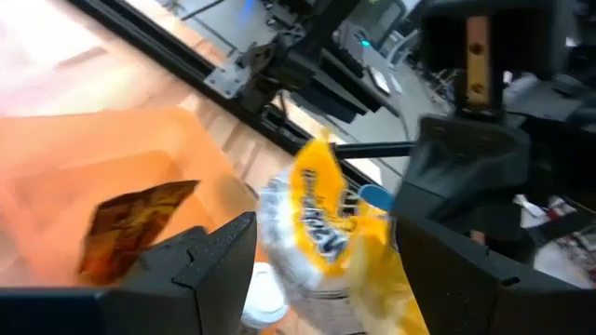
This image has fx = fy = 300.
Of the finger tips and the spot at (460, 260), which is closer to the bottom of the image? The spot at (460, 260) is nearer the bottom of the image than the finger tips.
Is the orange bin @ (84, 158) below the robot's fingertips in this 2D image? No.
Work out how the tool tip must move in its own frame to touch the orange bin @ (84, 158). Go 9.3 inches to the left, 1.6 inches down and 7.8 inches forward.
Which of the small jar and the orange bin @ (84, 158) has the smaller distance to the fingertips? That's the small jar.
